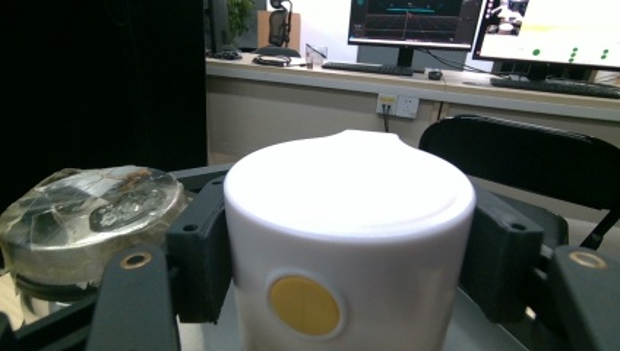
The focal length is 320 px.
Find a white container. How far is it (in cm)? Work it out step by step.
Position in the image: (350, 206)
Endpoints: (231, 240), (465, 240)
Size in the image = 465 - 231 = 234 px
Actual size: about 5.3 cm
Depth = focal length * actual size / size in the image = 320 * 5.3 / 234 = 7.2 cm
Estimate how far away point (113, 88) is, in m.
1.338
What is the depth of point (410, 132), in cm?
141.6
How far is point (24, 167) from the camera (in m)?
1.146
